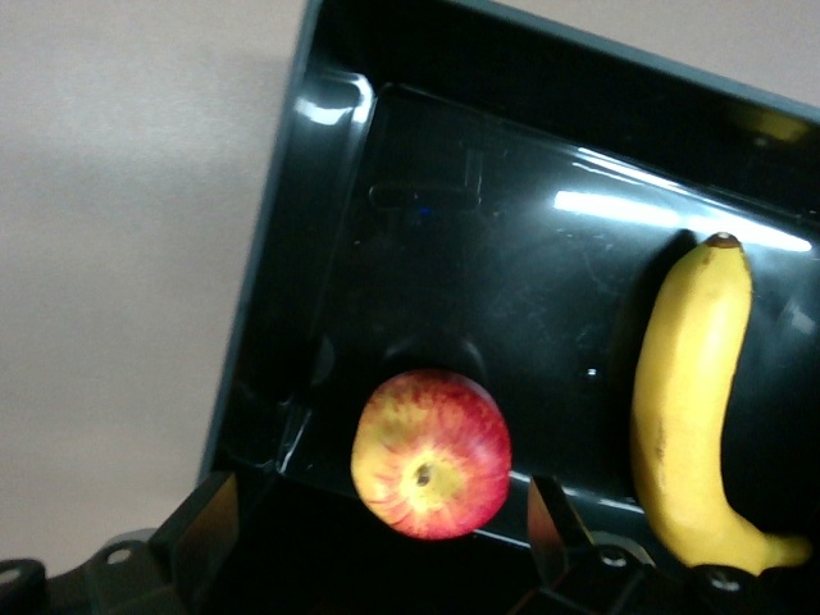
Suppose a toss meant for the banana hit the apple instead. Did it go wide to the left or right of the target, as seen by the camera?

left

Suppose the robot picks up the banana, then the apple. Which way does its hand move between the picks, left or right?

left

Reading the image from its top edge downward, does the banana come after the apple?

no

